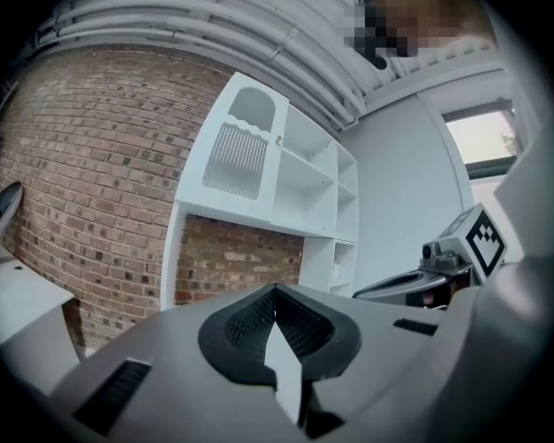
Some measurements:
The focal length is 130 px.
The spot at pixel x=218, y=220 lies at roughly 25.9 in from the camera.
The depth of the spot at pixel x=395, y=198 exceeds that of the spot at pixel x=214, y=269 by 10.1 in.
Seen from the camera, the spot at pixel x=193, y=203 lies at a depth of 12.8 in.
